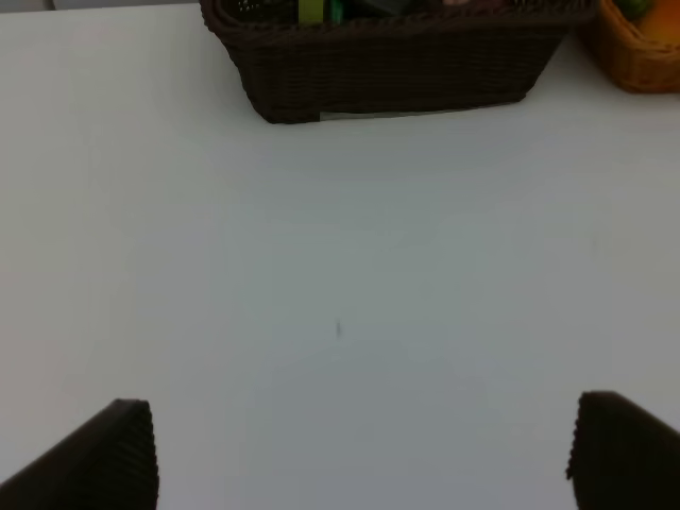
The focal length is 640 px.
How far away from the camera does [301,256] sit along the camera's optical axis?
1.463 feet

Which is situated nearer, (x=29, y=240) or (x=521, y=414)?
(x=521, y=414)

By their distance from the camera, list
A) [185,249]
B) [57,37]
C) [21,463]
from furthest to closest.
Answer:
[57,37], [185,249], [21,463]

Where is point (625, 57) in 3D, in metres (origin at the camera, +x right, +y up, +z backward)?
(0.238, 0.159, -0.542)

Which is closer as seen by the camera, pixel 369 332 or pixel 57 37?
pixel 369 332

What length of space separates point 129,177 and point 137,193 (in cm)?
1.9

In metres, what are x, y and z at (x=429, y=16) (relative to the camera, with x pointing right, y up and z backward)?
(0.063, 0.160, -0.447)

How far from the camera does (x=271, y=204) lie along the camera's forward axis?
47.5 centimetres

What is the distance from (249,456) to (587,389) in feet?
0.660

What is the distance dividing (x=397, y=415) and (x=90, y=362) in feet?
0.613

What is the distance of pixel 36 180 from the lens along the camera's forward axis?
0.487 m

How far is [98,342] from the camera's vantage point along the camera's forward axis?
402 millimetres

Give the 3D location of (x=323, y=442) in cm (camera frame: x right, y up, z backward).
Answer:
(-0.8, -10.8, -36.4)

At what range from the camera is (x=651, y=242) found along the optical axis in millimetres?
458

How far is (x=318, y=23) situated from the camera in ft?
1.455

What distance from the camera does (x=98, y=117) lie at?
53.2 centimetres

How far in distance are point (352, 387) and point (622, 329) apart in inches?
6.95

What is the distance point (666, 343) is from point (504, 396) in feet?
0.371

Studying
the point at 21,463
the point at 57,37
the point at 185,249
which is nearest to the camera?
the point at 21,463

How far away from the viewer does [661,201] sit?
48.3 centimetres

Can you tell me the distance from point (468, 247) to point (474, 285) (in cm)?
3.2

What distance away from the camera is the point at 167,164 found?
500 mm

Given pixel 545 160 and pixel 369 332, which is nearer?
pixel 369 332
